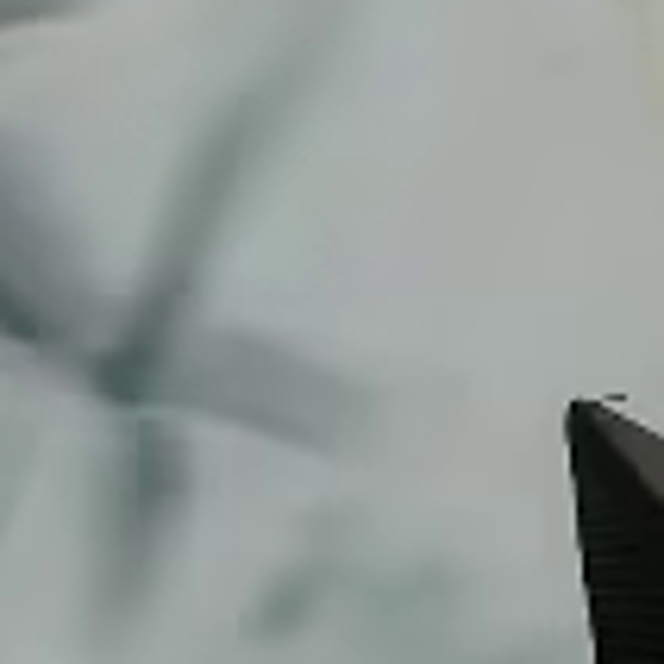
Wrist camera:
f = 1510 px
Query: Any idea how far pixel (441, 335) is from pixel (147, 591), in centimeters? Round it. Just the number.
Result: 8
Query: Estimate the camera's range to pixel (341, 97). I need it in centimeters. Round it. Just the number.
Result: 31
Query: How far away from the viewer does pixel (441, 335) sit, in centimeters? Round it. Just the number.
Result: 31
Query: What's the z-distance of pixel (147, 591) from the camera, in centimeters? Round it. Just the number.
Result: 32
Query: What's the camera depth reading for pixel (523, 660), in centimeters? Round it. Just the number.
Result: 31
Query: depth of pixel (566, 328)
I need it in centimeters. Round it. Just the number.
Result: 31
